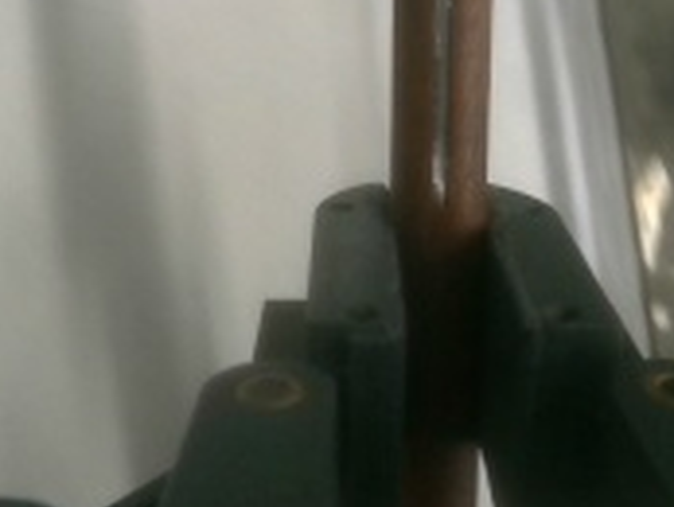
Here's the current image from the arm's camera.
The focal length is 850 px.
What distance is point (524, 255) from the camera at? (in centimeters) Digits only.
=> 8.2
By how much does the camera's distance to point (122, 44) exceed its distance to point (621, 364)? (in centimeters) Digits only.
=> 5.7
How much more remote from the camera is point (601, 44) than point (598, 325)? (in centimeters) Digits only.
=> 12.5
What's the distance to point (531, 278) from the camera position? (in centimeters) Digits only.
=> 7.8
